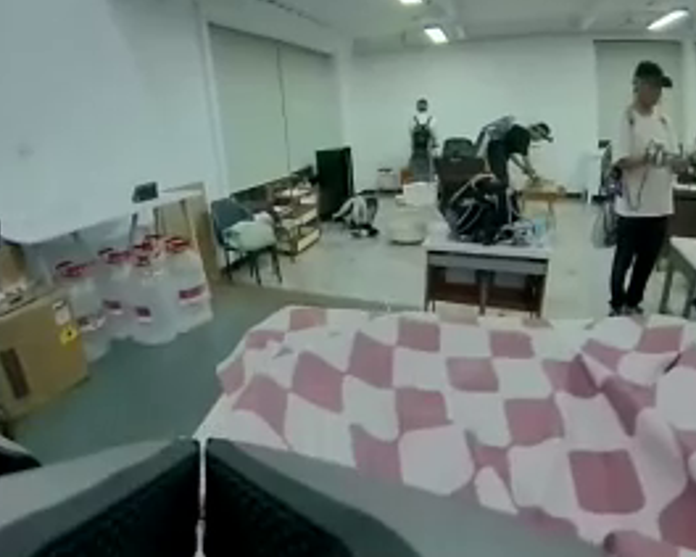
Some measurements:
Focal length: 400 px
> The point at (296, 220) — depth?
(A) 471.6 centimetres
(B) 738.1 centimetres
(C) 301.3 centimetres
A
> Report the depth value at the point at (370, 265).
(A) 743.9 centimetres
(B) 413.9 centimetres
B
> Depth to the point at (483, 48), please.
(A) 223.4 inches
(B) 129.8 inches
A
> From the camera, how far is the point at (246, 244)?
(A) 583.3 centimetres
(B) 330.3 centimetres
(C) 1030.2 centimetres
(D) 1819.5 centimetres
B
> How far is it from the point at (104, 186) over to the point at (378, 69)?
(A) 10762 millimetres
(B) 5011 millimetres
B
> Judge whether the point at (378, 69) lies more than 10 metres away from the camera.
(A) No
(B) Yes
A
